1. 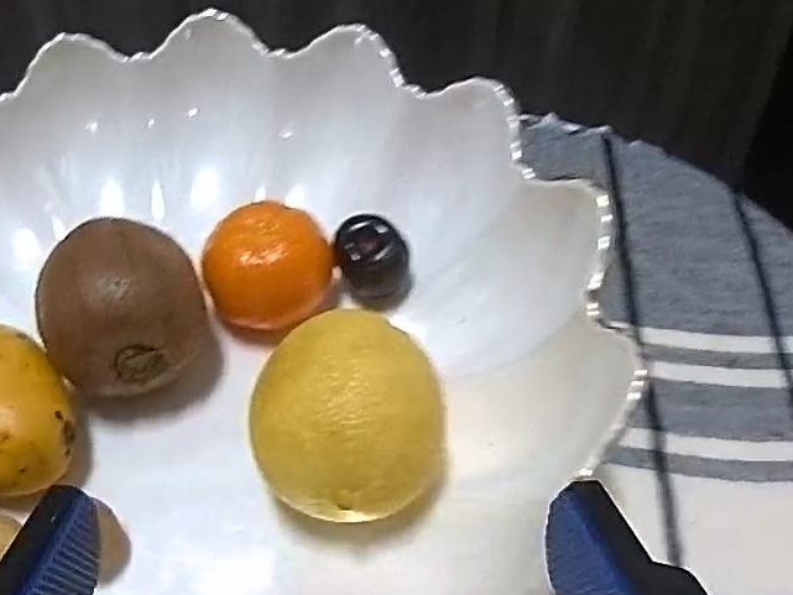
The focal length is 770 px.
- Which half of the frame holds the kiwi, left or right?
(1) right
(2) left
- 2
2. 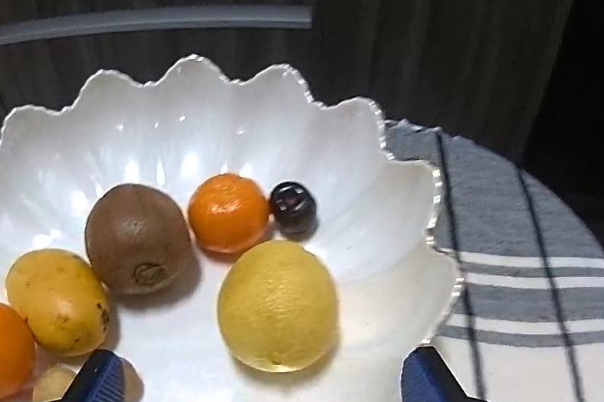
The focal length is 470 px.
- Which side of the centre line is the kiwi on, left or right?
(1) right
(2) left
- 2
